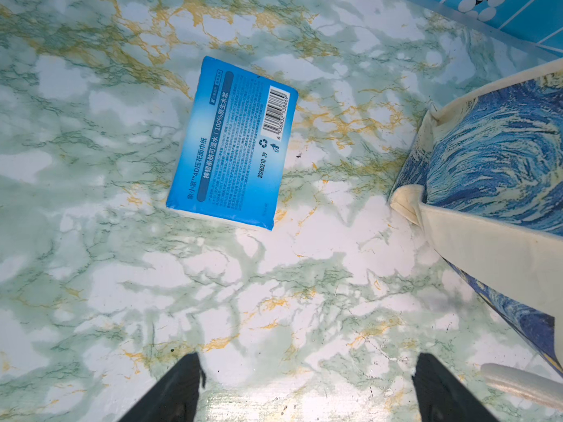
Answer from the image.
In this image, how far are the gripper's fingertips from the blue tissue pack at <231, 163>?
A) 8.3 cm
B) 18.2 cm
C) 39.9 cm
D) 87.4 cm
B)
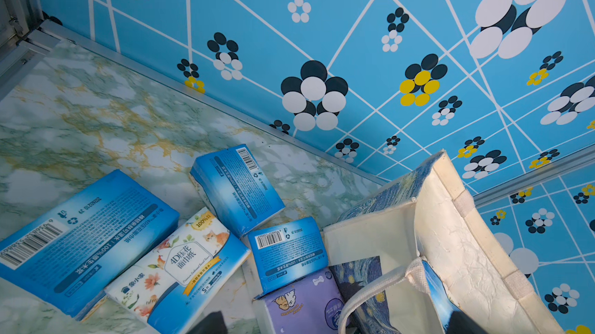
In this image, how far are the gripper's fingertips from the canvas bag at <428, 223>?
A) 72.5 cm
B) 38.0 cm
B)
